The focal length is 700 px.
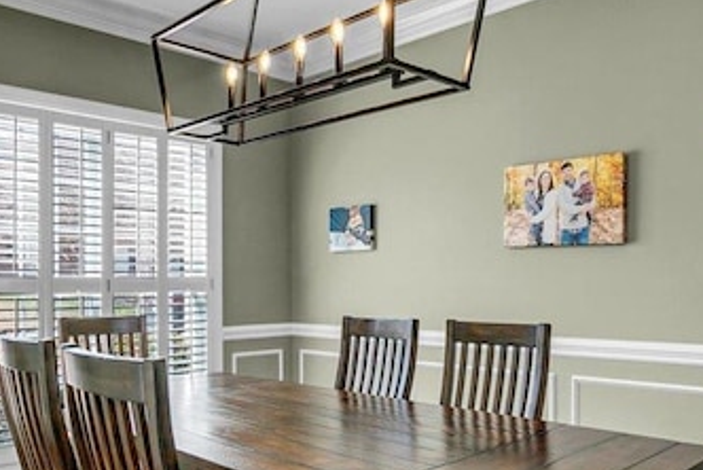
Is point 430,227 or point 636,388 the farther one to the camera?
point 430,227

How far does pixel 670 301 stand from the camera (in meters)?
3.26

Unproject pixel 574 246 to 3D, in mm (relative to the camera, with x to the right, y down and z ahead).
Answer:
(1098, 66, 3574)

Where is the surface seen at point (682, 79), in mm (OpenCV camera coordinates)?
(1465, -686, 3296)

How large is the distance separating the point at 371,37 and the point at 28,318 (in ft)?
8.90

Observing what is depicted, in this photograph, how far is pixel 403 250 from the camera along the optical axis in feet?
14.2

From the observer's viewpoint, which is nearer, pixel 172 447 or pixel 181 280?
pixel 172 447

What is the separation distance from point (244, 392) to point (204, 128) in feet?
7.91

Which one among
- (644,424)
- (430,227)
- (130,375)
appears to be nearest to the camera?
(130,375)

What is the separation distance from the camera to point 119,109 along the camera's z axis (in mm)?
4081

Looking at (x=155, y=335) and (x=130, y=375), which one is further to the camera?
(x=155, y=335)

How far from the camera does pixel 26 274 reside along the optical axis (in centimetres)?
360

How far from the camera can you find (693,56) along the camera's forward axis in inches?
129

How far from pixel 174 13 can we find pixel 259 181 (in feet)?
4.12

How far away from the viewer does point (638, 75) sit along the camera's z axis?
11.3ft

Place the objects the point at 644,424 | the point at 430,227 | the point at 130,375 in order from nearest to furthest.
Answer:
the point at 130,375 < the point at 644,424 < the point at 430,227

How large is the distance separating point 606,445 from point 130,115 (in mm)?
3287

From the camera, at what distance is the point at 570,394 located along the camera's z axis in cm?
354

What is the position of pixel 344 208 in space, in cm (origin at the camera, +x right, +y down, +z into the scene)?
(-6, -17, 467)

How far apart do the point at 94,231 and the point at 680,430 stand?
316 cm

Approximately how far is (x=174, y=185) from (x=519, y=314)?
7.32ft

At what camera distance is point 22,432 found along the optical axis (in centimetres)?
191

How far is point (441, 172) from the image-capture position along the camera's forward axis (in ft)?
13.7
